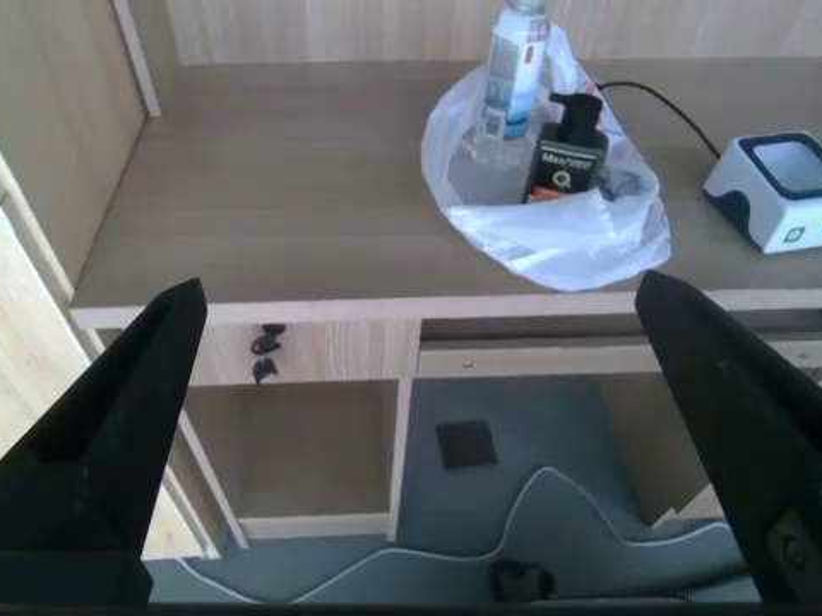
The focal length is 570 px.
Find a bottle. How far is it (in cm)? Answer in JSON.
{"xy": [521, 31], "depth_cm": 52.1}
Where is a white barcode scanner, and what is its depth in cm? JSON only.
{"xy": [783, 190], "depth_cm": 52.4}
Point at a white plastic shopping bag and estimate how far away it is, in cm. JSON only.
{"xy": [577, 242], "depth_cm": 46.8}
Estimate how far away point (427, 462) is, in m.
1.092
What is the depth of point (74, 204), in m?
0.504
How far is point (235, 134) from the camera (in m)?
0.655
